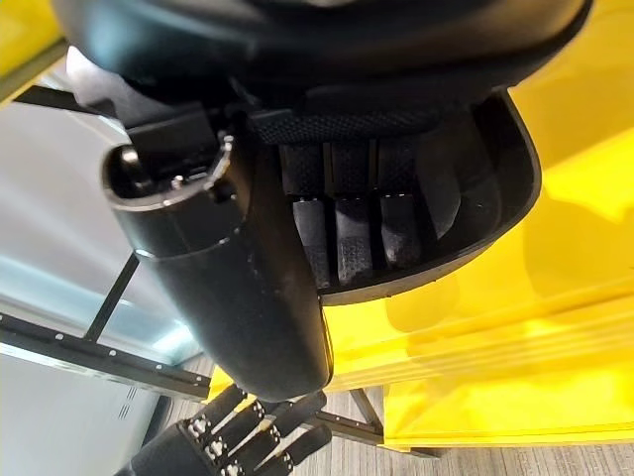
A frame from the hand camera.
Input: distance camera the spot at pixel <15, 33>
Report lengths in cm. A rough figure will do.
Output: 13 cm
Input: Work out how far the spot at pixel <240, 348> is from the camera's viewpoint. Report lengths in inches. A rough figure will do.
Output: 3 in
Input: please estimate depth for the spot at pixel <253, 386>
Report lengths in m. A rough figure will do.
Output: 0.08 m
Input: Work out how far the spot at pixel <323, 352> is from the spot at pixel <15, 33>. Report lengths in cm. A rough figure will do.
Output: 19 cm
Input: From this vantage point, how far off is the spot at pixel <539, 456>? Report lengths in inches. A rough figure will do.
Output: 26 in
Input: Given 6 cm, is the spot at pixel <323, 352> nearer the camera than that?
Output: No
